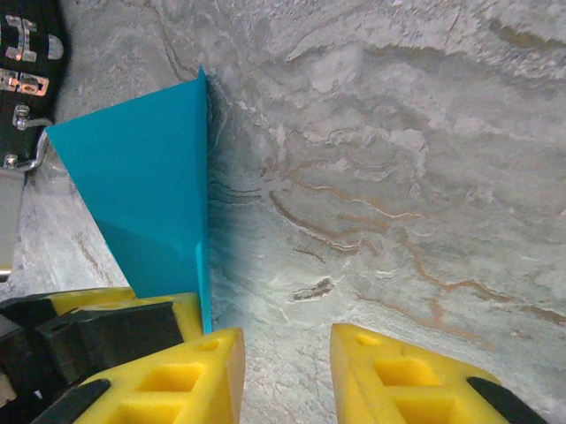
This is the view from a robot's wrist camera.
| axial distance tip to the black case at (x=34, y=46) | 29.0 cm. |
| lateral correction for the black case | Left: 23.6 cm. |
| Gripper-view vertical move to the black case | Up. |
